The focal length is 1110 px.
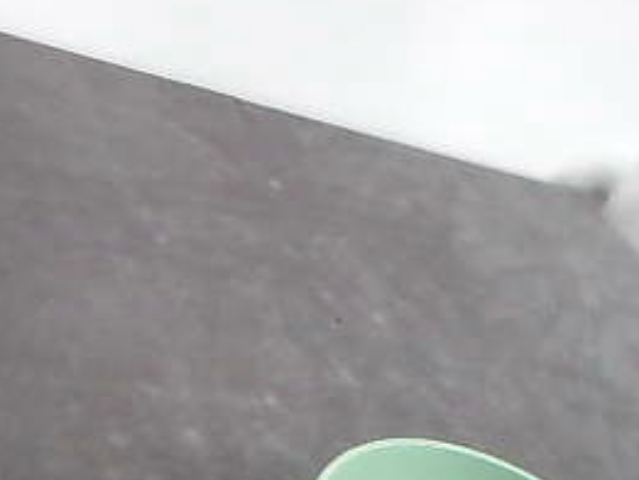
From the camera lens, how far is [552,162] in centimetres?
112.6

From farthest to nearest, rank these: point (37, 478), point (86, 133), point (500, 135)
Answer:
point (500, 135)
point (86, 133)
point (37, 478)

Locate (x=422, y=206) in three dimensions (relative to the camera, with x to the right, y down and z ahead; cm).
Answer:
(8.4, -2.6, 93.3)

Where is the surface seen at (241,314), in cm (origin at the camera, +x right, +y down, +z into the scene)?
(-4.6, 4.4, 64.9)

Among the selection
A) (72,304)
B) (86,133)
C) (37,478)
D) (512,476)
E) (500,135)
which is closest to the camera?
(512,476)

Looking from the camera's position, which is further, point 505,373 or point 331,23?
point 331,23

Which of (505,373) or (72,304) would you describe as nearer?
(72,304)

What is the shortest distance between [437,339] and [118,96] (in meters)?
0.289

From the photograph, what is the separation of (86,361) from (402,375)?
224 mm

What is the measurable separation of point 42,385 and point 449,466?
0.653 feet

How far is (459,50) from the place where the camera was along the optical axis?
99.5 cm

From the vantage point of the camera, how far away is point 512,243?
38.12 inches

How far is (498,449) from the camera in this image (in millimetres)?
671

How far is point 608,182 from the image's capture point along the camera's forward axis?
1.168m

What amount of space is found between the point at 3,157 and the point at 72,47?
20.2 cm

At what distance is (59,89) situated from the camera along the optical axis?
0.773 metres

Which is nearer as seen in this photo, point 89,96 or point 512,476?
point 512,476

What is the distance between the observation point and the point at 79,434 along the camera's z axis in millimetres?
491

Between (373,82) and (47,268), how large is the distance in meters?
0.460

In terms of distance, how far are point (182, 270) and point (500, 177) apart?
1.689 ft

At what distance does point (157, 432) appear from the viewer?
1.708ft

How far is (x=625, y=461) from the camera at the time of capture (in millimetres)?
741

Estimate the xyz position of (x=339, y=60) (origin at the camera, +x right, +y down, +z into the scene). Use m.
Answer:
(0.015, -0.148, 0.950)
